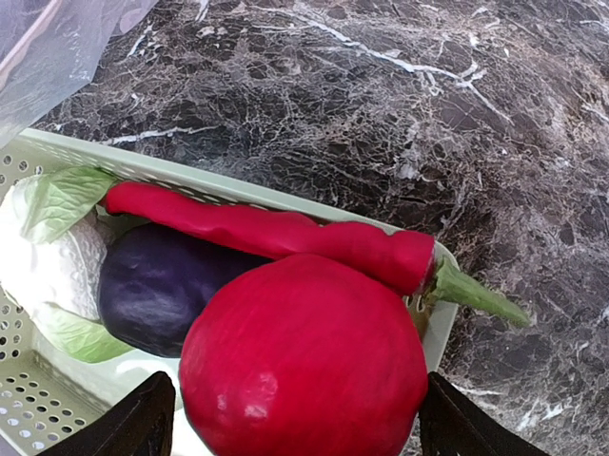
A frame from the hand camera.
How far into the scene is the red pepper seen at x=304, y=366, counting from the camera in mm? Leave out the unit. 71
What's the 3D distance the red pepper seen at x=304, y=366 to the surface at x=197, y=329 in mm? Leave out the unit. 35
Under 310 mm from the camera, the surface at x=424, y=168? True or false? True.
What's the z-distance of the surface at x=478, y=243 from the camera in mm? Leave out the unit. 191
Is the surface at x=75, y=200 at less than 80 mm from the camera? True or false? False.
